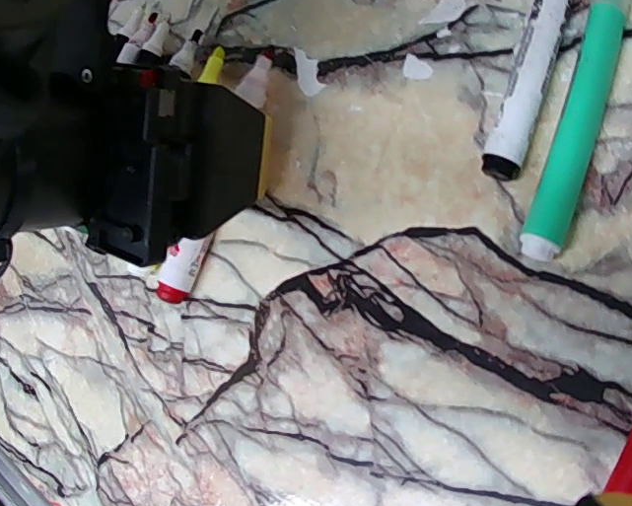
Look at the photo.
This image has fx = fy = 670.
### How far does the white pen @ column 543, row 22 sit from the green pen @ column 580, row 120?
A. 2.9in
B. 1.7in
B

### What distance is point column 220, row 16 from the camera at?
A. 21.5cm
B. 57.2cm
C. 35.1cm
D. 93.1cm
C

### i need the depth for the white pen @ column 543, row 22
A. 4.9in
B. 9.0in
B

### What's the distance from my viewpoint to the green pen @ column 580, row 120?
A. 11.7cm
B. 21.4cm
B

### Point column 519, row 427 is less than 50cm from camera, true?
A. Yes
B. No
A

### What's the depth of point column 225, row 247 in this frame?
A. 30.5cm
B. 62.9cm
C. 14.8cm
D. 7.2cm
A

